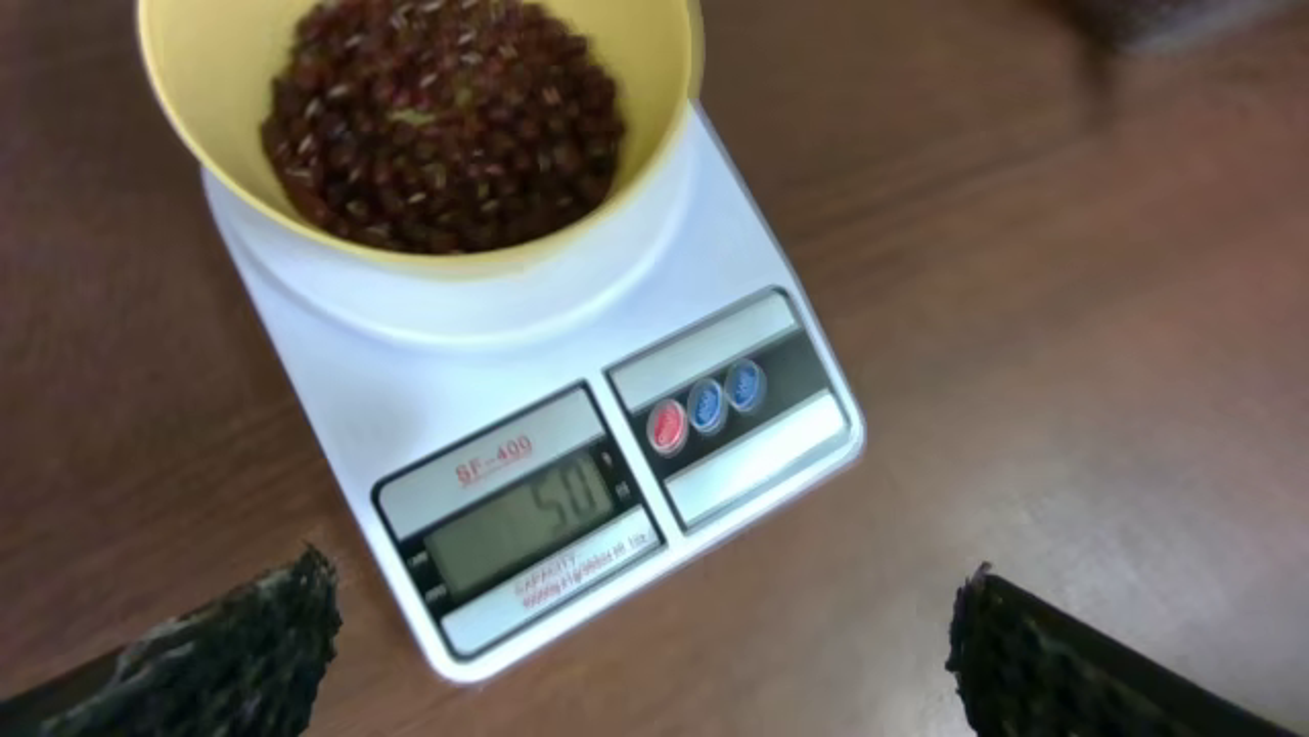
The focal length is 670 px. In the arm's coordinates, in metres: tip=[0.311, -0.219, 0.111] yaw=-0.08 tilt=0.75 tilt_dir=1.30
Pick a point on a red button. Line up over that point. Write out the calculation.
Red button: pixel (669, 428)
Going straight down, the gripper lands at: (587, 579)
Gap right in the picture ≈ 0.024 m
Gap up in the picture ≈ 0.044 m
Picture right, in the arm's axes = (cos(yaw), sin(yaw)) = (cos(-0.08), sin(-0.08)) = (0.997, -0.080)
Picture up, in the arm's axes = (-sin(yaw), cos(yaw)) = (0.080, 0.997)
Move = gap right × picture right + gap up × picture up = 0.024 × (0.997, -0.080) + 0.044 × (0.080, 0.997) = (0.027, 0.042) m
Goal = tip + move = (0.311, -0.219) + (0.027, 0.042) = (0.338, -0.177) m
Length of the move = √(0.027² + 0.042²) = 0.050 m
Lined up to begin with (within 0.02 m)? 0.050 ≥ 0.02, so no
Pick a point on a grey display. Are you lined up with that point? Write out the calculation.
Grey display: pixel (536, 514)
Going straight down, the gripper lands at: (587, 579)
Gap right in the picture ≈ -0.015 m
Gap up in the picture ≈ 0.018 m
Picture right, in the arm's axes = (cos(yaw), sin(yaw)) = (cos(-0.08), sin(-0.08)) = (0.997, -0.080)
Picture up, in the arm's axes = (-sin(yaw), cos(yaw)) = (0.080, 0.997)
Move = gap right × picture right + gap up × picture up = -0.015 × (0.997, -0.080) + 0.018 × (0.080, 0.997) = (-0.014, 0.019) m
Goal = tip + move = (0.311, -0.219) + (-0.014, 0.019) = (0.297, -0.200) m
Length of the move = √((-0.014)² + 0.019²) = 0.024 m
Lined up (within 0.02 m)? 0.024 ≥ 0.02, so no
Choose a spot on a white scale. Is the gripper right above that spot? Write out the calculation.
White scale: pixel (309, 349)
Going straight down, the gripper lands at: (587, 579)
Gap right in the picture ≈ -0.081 m
Gap up in the picture ≈ 0.061 m
Picture right, in the arm's axes = (cos(yaw), sin(yaw)) = (cos(-0.08), sin(-0.08)) = (0.997, -0.080)
Picture up, in the arm's axes = (-sin(yaw), cos(yaw)) = (0.080, 0.997)
Move = gap right × picture right + gap up × picture up = -0.081 × (0.997, -0.080) + 0.061 × (0.080, 0.997) = (-0.076, 0.067) m
Goal = tip + move = (0.311, -0.219) + (-0.076, 0.067) = (0.235, -0.152) m
Length of the move = √((-0.076)² + 0.067²) = 0.101 m
Lined up (within 0.02 m)? 0.101 ≥ 0.02, so no
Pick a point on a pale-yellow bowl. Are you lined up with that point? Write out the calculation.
Pale-yellow bowl: pixel (187, 111)
Going straight down, the gripper lands at: (587, 579)
Gap right in the picture ≈ -0.094 m
Gap up in the picture ≈ 0.095 m
Picture right, in the arm's axes = (cos(yaw), sin(yaw)) = (cos(-0.08), sin(-0.08)) = (0.997, -0.080)
Picture up, in the arm's axes = (-sin(yaw), cos(yaw)) = (0.080, 0.997)
Move = gap right × picture right + gap up × picture up = -0.094 × (0.997, -0.080) + 0.095 × (0.080, 0.997) = (-0.086, 0.102) m
Goal = tip + move = (0.311, -0.219) + (-0.086, 0.102) = (0.225, -0.117) m
Length of the move = √((-0.086)² + 0.102²) = 0.133 m
Lined up (within 0.02 m)? 0.133 ≥ 0.02, so no
